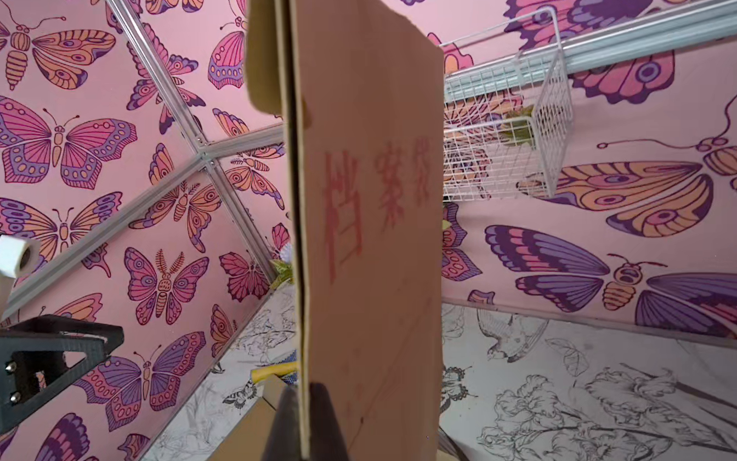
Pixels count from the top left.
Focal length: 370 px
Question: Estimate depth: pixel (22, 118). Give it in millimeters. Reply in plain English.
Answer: The depth is 590 millimeters.

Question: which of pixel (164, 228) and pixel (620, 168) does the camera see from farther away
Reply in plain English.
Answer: Pixel (164, 228) is further.

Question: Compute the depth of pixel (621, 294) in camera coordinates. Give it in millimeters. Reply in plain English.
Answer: It's 628 millimeters away.

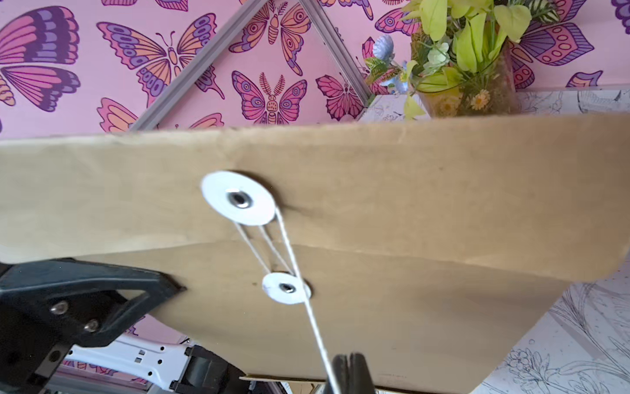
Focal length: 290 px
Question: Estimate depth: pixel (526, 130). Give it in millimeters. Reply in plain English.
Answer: The depth is 60 millimeters.

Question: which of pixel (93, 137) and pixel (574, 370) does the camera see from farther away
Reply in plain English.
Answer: Pixel (574, 370) is further.

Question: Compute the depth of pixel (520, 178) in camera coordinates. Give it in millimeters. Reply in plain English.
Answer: It's 67 millimeters away.

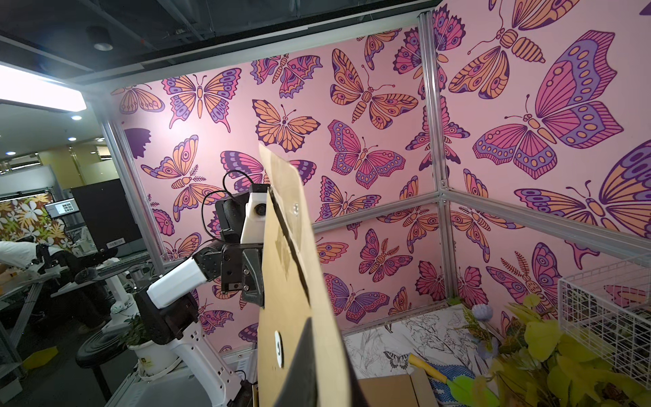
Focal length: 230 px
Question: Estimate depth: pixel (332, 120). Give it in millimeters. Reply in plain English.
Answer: The depth is 775 millimeters.

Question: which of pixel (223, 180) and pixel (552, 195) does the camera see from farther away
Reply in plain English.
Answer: Pixel (223, 180) is further.

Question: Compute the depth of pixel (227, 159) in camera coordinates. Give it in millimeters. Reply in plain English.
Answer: It's 765 millimeters away.

